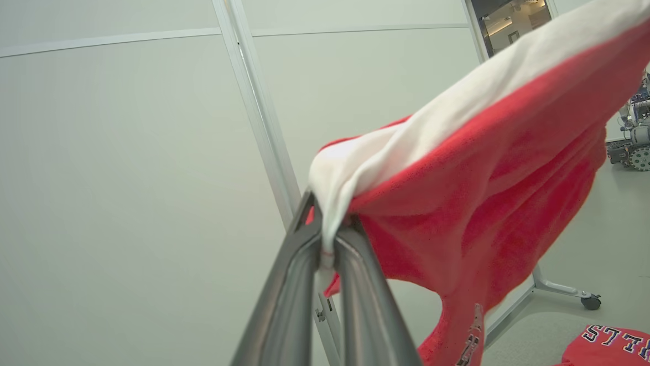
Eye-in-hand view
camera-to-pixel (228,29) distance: 64.3 cm
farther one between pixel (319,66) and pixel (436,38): pixel (436,38)
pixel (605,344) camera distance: 45.0 cm
